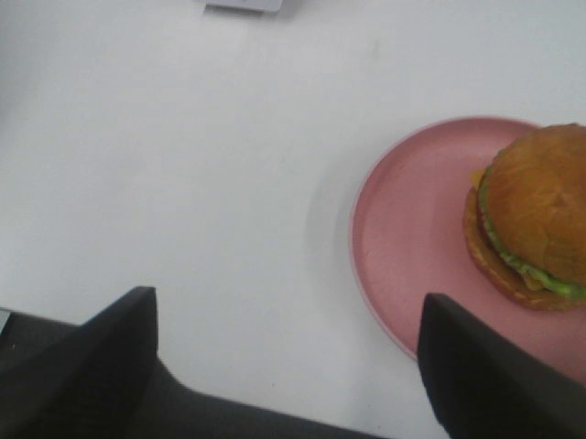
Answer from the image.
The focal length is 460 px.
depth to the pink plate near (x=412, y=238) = 34.5cm.
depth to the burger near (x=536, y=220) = 25.6cm.
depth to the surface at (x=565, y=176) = 25.2cm.
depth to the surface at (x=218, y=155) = 39.7cm.
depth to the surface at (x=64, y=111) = 43.1cm.
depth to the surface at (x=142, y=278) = 35.1cm.
